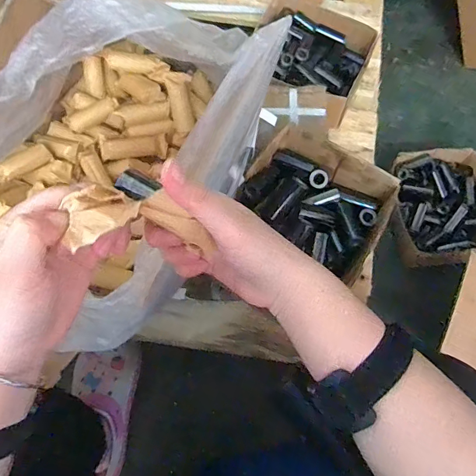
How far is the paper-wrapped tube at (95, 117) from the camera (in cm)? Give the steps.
Opposite edges: (68, 127), (117, 102)
Real span ≈ 6.5 cm
Apparent span = √((117 - 68)² + (127 - 102)²) = 55 px
Focal length ≈ 410 px
Distance from the camera = focal length × real span / apparent span = 410 × 6.5 / 55 = 48.5 cm
